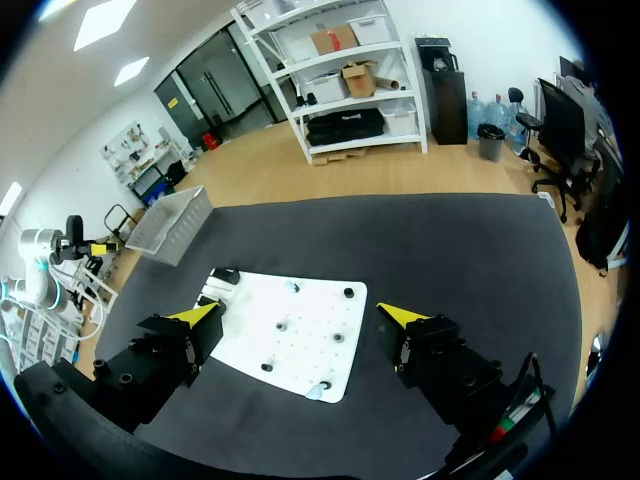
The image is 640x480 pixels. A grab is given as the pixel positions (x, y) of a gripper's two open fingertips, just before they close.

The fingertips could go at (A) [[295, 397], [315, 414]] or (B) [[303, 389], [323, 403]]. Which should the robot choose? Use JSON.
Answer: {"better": "B", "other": "misses"}

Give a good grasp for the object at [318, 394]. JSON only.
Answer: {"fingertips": [[307, 384], [327, 400]]}

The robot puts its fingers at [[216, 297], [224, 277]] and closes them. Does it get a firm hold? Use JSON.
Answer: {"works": false, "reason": "finger_hits_object"}

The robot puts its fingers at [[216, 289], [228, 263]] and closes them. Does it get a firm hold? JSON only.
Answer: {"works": true}

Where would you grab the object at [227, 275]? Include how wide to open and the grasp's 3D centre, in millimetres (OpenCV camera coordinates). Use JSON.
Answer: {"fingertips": [[224, 294], [243, 260]], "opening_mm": 73, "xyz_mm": [-129, 78, 356]}

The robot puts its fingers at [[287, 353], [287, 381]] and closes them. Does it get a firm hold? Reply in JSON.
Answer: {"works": false, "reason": "misses"}

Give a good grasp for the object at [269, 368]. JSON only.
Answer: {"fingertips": [[266, 379], [271, 357]]}

